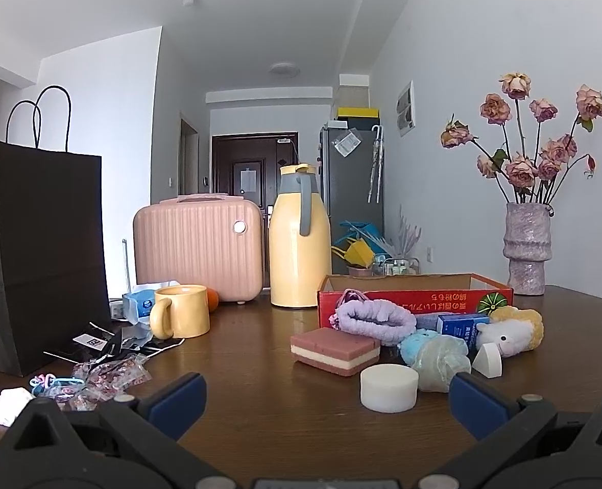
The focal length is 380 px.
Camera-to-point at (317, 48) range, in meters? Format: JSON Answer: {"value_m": 3.46}
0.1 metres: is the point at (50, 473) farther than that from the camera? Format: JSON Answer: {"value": false}
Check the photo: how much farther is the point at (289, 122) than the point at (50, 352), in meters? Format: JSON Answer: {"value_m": 4.54}
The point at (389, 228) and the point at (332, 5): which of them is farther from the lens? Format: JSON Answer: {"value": "point at (389, 228)"}
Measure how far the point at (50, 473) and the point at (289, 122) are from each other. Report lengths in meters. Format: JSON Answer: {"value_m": 5.23}
